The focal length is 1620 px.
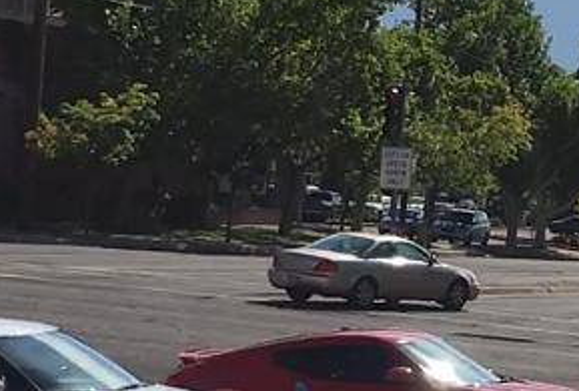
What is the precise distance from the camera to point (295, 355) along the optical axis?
12312 mm

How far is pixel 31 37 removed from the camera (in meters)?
56.9

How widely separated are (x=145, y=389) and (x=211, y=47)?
45494mm

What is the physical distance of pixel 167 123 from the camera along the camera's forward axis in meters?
55.3

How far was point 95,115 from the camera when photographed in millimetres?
50541

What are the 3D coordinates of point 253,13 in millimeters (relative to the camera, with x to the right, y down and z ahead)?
(-1242, -6279, 55615)

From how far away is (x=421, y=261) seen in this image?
32.1m

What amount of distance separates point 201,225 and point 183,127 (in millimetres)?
10097

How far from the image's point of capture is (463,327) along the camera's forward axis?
27647 mm

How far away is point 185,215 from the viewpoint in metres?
64.5

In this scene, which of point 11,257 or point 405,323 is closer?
point 405,323

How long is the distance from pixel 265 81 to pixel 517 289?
17.1 meters

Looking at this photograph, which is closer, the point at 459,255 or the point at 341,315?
the point at 341,315

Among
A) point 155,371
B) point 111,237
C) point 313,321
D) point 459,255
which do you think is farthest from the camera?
point 459,255

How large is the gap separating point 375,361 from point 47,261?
25.5 metres

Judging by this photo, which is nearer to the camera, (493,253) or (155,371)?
(155,371)

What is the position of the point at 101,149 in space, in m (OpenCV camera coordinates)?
(-5.93, -1.45, 50.71)

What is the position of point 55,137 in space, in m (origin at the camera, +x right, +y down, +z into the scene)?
(-7.26, -1.80, 49.77)

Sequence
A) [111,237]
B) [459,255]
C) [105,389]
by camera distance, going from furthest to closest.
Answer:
1. [459,255]
2. [111,237]
3. [105,389]

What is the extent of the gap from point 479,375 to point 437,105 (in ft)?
205

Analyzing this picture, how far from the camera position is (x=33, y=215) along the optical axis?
57.1 m

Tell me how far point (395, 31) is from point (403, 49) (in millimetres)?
2325

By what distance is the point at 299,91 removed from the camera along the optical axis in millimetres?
56050
